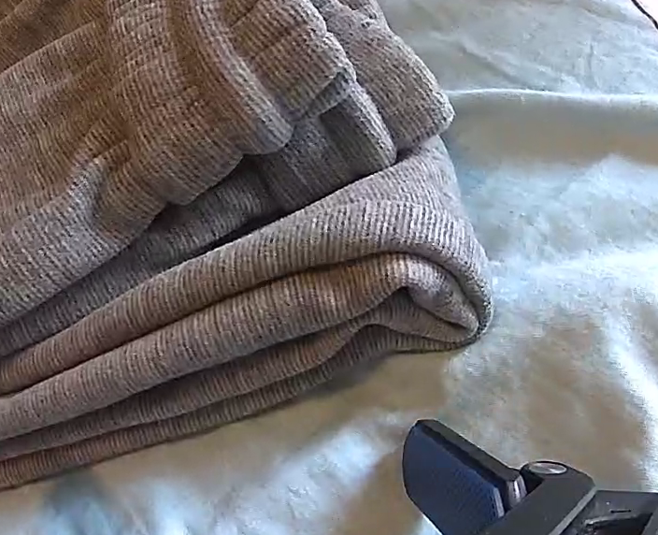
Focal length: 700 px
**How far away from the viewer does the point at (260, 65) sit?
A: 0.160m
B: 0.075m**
A

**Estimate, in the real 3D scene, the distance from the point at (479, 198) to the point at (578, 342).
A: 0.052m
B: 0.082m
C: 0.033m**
A

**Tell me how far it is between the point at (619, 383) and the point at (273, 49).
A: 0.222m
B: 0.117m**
B

